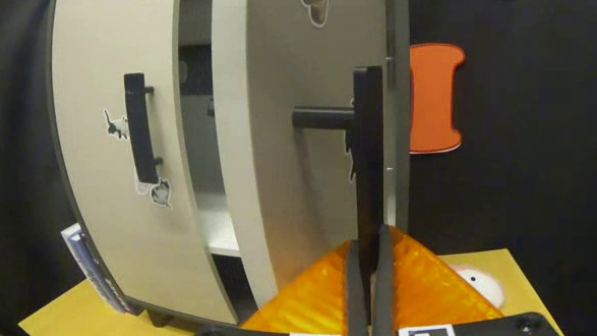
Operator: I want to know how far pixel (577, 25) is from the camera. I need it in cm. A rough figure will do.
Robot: 52
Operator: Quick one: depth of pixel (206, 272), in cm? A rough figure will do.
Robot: 32
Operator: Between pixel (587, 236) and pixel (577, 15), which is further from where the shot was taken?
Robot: pixel (587, 236)
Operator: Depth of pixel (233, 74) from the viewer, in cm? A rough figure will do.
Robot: 10
